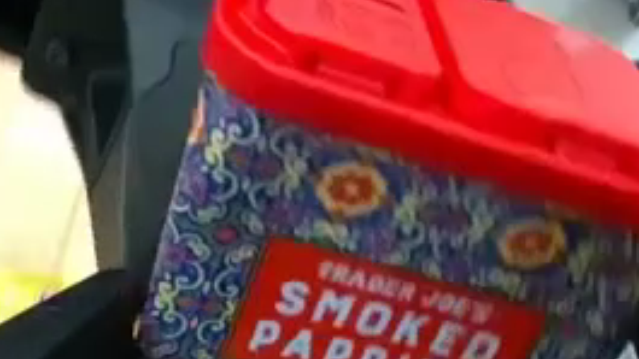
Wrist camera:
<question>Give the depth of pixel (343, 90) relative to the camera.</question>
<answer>Estimated at 7.8 cm.</answer>
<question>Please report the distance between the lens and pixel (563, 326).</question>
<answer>I'd estimate 9.4 cm.</answer>
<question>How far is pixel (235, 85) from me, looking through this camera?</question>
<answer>Its depth is about 7.8 cm.</answer>
